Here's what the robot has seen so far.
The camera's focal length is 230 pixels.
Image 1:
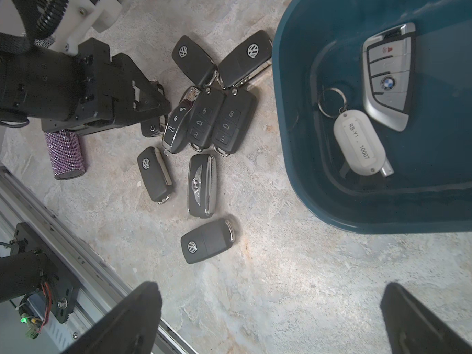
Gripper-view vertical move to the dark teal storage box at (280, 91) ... up
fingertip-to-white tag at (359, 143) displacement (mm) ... 74 to the right, then 10 up, then 116 forward
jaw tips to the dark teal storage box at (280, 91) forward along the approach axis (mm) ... 109
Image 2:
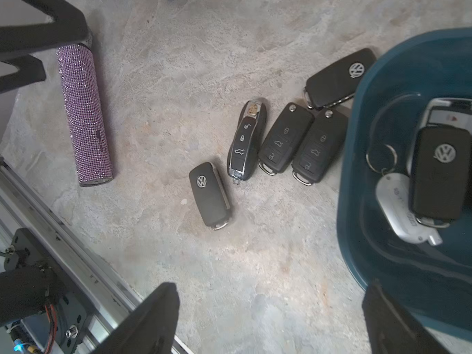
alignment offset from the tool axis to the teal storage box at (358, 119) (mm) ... 61 to the right, then 37 up
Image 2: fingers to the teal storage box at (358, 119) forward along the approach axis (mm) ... 92
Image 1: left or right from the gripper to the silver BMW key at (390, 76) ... right
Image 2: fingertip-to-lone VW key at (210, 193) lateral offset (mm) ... 67 to the left
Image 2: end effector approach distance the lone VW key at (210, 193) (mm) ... 147
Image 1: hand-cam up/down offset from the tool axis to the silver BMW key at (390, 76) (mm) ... 58 up
